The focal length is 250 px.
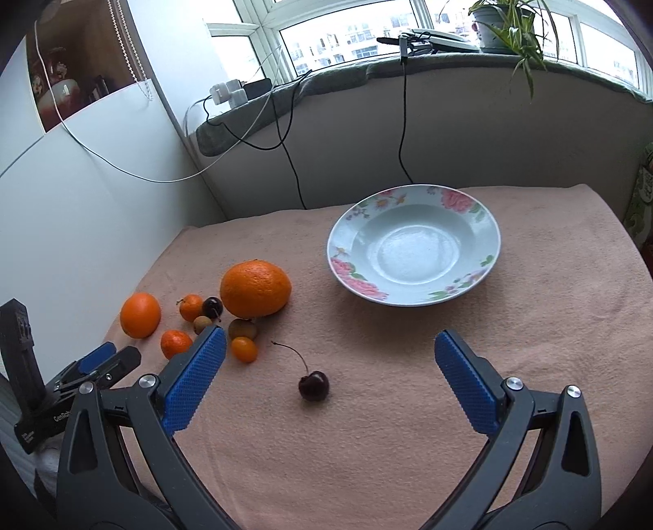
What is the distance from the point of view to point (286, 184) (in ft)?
1.767

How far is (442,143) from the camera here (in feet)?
1.300

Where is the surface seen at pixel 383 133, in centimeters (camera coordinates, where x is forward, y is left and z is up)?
(41.4, -10.0, 22.8)

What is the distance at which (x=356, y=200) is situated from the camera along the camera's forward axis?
525mm

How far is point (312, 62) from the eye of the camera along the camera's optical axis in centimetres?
96.6

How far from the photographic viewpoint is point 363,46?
34.25 inches

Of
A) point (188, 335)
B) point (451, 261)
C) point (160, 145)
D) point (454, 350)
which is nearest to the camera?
point (454, 350)

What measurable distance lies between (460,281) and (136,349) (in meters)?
0.279

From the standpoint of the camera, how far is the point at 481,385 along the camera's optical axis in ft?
0.207

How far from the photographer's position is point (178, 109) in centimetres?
47.6

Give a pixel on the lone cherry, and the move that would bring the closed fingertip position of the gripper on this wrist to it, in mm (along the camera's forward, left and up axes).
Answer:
[314, 385], offset (42, 12, -60)

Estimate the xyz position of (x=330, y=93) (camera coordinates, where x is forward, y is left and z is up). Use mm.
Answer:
(384, -3, 297)

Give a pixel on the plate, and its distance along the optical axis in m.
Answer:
[485,228], 0.219 m

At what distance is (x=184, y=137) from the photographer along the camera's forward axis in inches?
19.98

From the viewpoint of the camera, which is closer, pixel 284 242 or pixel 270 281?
pixel 270 281

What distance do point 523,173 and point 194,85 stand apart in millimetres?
853

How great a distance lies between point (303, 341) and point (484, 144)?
0.456m

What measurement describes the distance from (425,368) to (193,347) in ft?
0.534

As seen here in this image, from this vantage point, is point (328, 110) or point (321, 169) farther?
point (321, 169)
